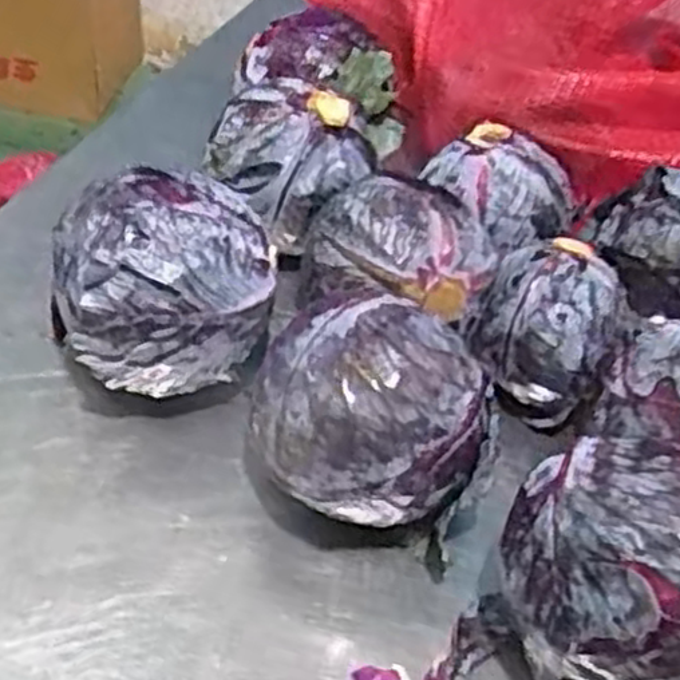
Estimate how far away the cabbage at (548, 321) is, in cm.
69.4
